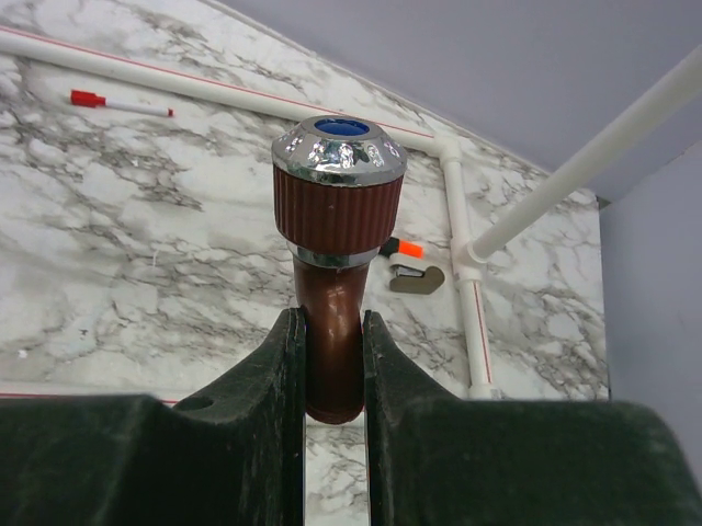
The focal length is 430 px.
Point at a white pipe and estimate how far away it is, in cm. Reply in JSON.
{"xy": [681, 84], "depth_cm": 29.1}
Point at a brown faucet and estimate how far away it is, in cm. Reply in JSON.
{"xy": [340, 167], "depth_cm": 10.5}
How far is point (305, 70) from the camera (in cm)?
62.9
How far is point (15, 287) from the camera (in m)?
0.378
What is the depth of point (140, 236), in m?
0.437
